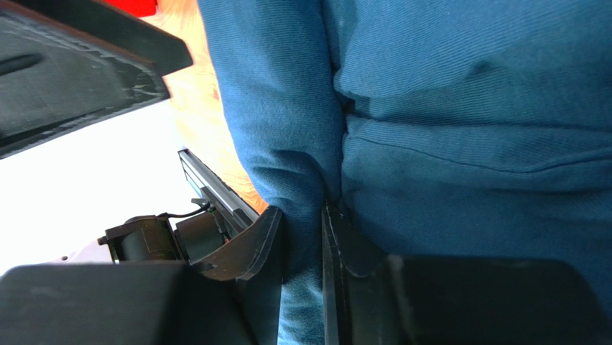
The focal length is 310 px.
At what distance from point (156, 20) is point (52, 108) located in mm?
399

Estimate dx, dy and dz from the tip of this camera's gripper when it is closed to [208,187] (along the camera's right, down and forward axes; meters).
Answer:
(-0.149, 0.010, 0.346)

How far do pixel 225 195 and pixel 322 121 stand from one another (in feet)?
1.113

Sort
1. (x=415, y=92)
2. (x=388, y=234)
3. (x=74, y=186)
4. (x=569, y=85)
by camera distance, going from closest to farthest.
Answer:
(x=569, y=85) → (x=415, y=92) → (x=388, y=234) → (x=74, y=186)

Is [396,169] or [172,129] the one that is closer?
[396,169]

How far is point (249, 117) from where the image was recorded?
128 mm

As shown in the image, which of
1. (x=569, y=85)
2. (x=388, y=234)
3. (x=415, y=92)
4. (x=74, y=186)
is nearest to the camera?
(x=569, y=85)

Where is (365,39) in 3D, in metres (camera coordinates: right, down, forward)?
(0.022, -0.045, 0.106)

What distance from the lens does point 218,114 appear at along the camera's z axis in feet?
1.052

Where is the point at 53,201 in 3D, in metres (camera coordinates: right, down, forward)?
(-0.529, 0.066, 0.652)

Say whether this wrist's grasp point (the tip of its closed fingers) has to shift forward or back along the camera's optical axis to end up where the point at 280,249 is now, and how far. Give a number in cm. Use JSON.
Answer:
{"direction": "back", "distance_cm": 3.9}

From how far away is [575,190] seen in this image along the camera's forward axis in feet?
0.239

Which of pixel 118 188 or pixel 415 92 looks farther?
pixel 118 188

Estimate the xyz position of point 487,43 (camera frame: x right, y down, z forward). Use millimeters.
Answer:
(45, -31, 74)

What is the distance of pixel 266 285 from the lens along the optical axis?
2.98 inches

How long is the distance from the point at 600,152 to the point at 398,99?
0.177 ft

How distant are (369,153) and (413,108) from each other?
0.023 m

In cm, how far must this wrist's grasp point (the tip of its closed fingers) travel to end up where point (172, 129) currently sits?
61.0

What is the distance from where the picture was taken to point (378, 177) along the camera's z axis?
11.7cm

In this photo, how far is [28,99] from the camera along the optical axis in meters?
0.101

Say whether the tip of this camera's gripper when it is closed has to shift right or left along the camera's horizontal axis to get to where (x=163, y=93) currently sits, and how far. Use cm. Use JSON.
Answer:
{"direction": "left", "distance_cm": 4.9}

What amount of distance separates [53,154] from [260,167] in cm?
71.4

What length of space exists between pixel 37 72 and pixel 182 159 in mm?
603

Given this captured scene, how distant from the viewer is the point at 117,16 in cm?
13.7

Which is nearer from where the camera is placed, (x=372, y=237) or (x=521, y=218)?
(x=521, y=218)

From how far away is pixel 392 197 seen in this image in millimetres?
116

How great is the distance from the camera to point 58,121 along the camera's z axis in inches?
4.17
